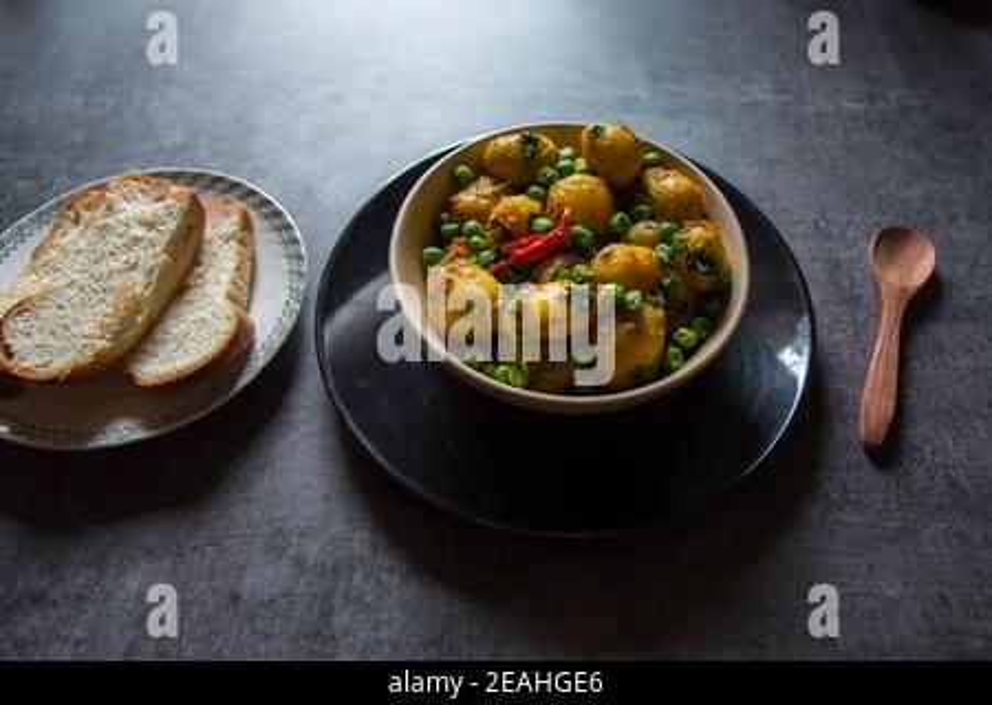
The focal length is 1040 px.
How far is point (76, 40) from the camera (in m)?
0.768
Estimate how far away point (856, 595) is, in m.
0.478
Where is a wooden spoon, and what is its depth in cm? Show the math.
Pixel: (893, 296)
Edges: (869, 450), (907, 228)
Span in pixels = sqrt((907 - 869)**2 + (450 - 228)**2) = 225 px
Actual span ~ 12.6 cm
Distance from the camera = focal length * actual span / span in pixels = 1040 * 12.6 / 225 = 58.2 cm
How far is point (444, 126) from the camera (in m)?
0.699
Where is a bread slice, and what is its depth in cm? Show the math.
Pixel: (203, 305)
Edges: (164, 384), (248, 212)
Span in pixels = sqrt((248 - 164)**2 + (384 - 212)**2) = 191 px
Actual span ~ 10.2 cm
Distance from the camera = focal length * actual span / span in pixels = 1040 * 10.2 / 191 = 55.5 cm
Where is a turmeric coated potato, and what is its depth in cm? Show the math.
Pixel: (638, 346)
Edges: (624, 388), (651, 305)
Span in pixels = sqrt((651 - 624)**2 + (388 - 305)**2) = 87 px
Actual span ~ 3.9 cm
Distance from the camera = focal length * actual span / span in pixels = 1040 * 3.9 / 87 = 46.6 cm
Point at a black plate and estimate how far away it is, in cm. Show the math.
Pixel: (545, 446)
Edges: (329, 388), (792, 415)
Span in pixels = sqrt((792 - 329)**2 + (415 - 388)**2) = 464 px
Actual span ~ 22.3 cm
Distance from the camera = focal length * actual span / span in pixels = 1040 * 22.3 / 464 = 50.0 cm
